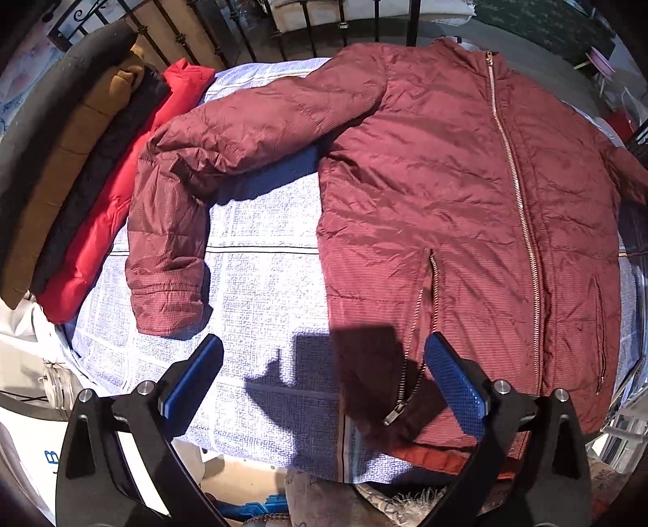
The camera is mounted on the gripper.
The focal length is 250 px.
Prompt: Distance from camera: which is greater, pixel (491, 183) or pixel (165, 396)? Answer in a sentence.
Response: That would be pixel (491, 183).

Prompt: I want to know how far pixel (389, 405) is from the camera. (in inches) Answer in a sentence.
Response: I'd say 7.0 inches.

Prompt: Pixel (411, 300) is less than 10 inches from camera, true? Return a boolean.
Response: True

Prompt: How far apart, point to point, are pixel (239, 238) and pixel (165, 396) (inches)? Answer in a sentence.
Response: It's about 9.6 inches.

